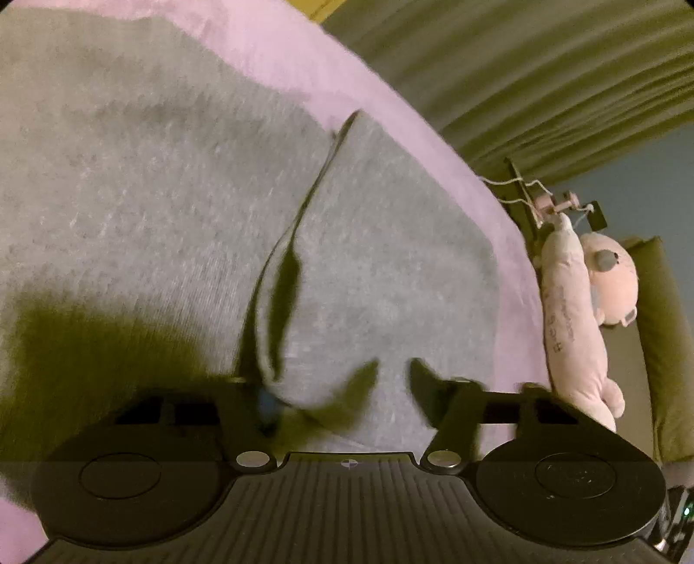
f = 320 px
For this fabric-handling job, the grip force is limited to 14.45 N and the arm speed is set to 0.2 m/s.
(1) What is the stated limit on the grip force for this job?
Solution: 14.45 N
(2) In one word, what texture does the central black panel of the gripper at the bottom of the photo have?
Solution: Ribbed
(3) What's the length of the vector from the grey knit pants at (165, 182) to the pink plush toy at (577, 304) in m? Just the number.
Solution: 0.793
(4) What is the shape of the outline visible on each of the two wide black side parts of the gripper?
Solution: Each outline is a rounded oval.
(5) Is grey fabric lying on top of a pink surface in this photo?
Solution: Yes, it is.
